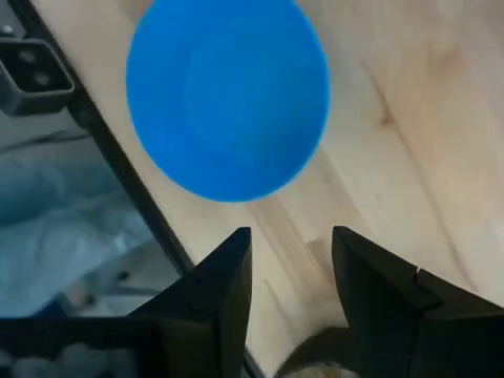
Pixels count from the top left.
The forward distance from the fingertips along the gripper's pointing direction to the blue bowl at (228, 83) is 13 cm.
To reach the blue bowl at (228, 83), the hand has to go left.
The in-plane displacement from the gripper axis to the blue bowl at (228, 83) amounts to 4 cm to the left and 4 cm up.
